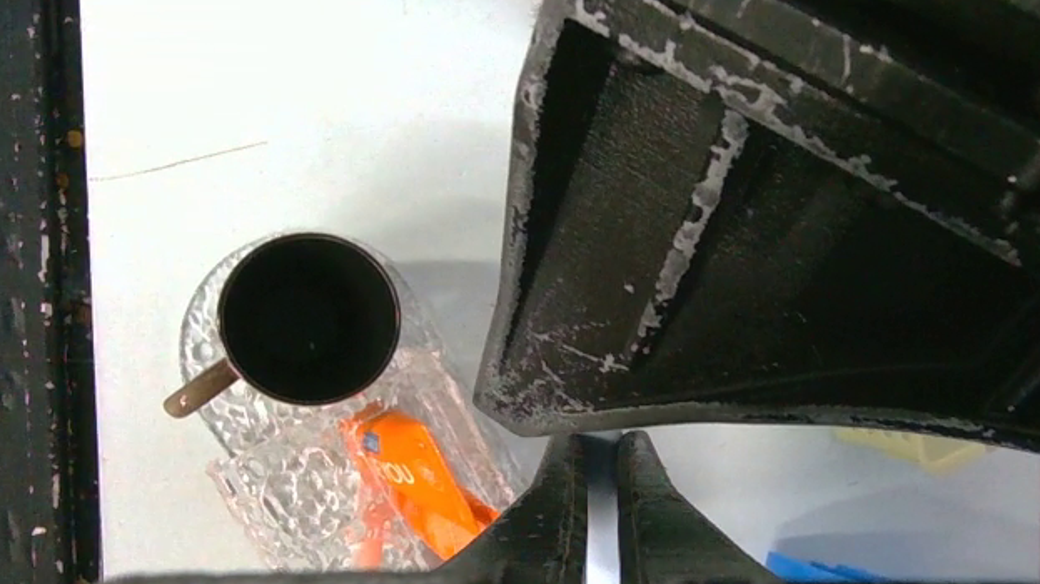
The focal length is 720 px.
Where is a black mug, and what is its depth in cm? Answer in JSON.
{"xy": [307, 302], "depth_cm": 33.7}
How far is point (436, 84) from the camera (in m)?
0.387
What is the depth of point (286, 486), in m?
0.354
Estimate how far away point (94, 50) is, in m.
0.316
